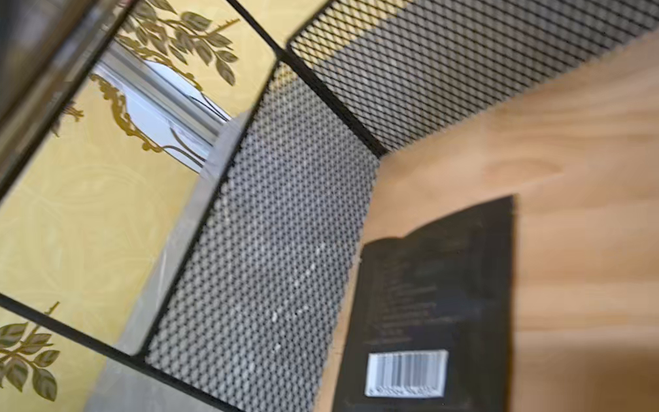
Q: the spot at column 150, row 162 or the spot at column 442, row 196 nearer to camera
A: The spot at column 442, row 196 is nearer the lens.
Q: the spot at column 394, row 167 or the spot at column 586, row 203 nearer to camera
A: The spot at column 586, row 203 is nearer the lens.
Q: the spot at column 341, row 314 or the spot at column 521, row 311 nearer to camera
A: The spot at column 521, row 311 is nearer the lens.
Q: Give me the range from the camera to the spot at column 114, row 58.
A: Roughly 24.6 inches.
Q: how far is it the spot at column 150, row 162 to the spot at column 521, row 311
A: Just about 24.6 inches.
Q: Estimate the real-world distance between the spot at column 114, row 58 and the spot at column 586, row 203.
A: I'd say 25.1 inches.
